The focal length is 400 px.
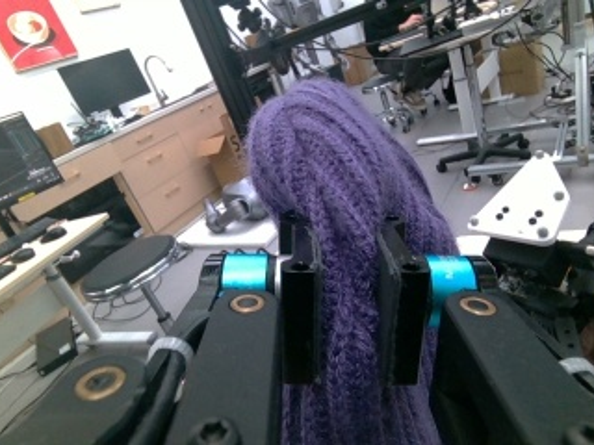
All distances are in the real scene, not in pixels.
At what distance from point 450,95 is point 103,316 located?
3137 mm

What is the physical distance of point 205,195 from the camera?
130.71 inches

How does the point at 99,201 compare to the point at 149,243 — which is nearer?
the point at 149,243

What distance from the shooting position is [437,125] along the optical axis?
320.7 cm

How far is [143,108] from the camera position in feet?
10.58

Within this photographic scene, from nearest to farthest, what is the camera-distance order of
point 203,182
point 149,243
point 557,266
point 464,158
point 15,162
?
point 557,266
point 149,243
point 15,162
point 464,158
point 203,182

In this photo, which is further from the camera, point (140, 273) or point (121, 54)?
point (121, 54)

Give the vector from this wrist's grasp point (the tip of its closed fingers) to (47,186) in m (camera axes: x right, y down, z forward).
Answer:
(-1.084, -0.163, 1.614)

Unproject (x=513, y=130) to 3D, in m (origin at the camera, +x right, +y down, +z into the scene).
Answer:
(1.298, -0.552, 2.400)

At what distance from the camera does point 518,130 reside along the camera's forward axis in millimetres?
2403

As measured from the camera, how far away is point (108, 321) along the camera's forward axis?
222.0 centimetres

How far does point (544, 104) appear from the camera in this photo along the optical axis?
2625mm

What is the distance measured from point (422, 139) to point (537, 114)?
0.75 meters

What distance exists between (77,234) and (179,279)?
92.6cm

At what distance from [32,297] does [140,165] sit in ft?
4.36

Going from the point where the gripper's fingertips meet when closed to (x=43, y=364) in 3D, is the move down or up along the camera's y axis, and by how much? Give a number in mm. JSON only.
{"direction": "down", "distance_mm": 689}

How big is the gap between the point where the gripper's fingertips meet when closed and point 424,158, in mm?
2772

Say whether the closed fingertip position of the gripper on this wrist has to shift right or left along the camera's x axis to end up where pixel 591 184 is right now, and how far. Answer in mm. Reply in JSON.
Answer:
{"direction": "right", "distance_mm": 1311}

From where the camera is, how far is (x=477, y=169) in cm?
208.2

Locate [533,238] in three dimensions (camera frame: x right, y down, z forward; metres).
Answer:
(0.144, 0.010, 0.242)

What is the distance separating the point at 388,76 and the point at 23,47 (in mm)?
2795

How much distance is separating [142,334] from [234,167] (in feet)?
5.31

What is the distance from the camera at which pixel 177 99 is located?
356.4 cm

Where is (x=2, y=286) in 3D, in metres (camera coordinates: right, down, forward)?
(-0.922, 0.201, 1.258)

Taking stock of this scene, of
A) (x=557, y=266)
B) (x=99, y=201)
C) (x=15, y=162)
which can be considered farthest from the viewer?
(x=99, y=201)

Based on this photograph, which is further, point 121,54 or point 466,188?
point 121,54

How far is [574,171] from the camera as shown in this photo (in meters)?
1.92
